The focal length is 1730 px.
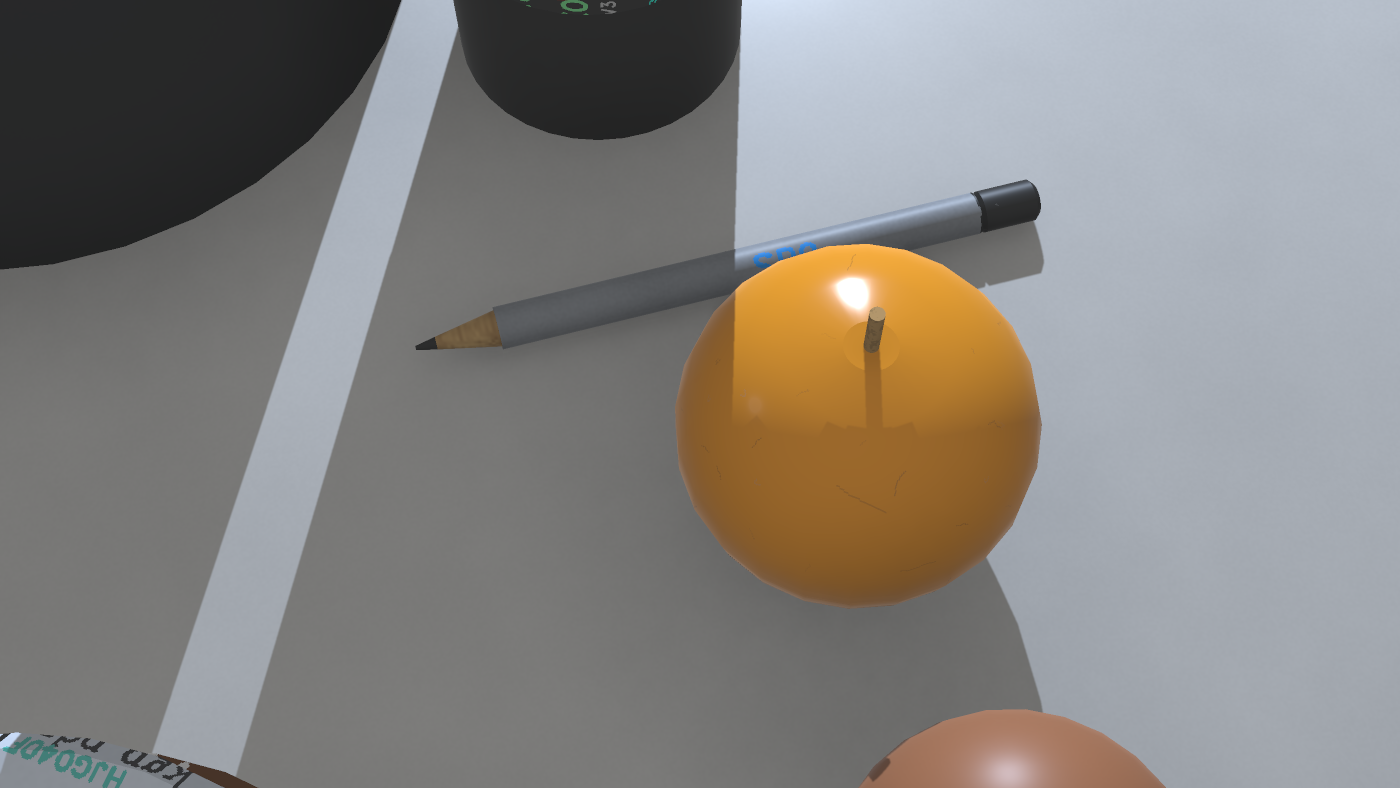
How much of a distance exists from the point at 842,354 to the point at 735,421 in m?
0.02

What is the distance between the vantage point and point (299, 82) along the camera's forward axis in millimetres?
342

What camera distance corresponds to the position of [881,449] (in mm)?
266

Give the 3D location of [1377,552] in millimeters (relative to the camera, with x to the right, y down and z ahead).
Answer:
(124, 29, 316)

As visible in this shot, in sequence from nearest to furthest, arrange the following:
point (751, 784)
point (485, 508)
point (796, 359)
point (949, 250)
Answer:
1. point (796, 359)
2. point (751, 784)
3. point (485, 508)
4. point (949, 250)

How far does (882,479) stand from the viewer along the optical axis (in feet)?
0.87

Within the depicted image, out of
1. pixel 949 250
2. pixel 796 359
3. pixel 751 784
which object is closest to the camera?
pixel 796 359

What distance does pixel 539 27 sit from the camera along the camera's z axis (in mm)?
327

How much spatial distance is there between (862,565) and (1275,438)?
100 mm

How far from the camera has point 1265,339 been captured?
336 millimetres

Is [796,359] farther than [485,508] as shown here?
No

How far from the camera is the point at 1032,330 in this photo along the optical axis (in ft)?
1.11

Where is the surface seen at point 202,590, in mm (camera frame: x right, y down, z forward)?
(-90, 35, 312)

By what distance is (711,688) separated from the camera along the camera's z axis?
0.30 meters

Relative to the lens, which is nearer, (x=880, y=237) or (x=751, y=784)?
(x=751, y=784)

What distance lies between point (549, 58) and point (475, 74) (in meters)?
0.03

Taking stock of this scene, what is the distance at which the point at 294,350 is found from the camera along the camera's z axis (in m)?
0.34

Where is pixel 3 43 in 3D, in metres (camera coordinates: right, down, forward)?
(-0.115, -0.058, 0.285)

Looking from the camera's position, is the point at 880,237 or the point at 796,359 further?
the point at 880,237

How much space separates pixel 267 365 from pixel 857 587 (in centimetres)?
12.7

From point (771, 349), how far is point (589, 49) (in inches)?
3.47

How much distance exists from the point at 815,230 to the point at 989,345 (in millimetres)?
71

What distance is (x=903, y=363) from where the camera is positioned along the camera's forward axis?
269 mm
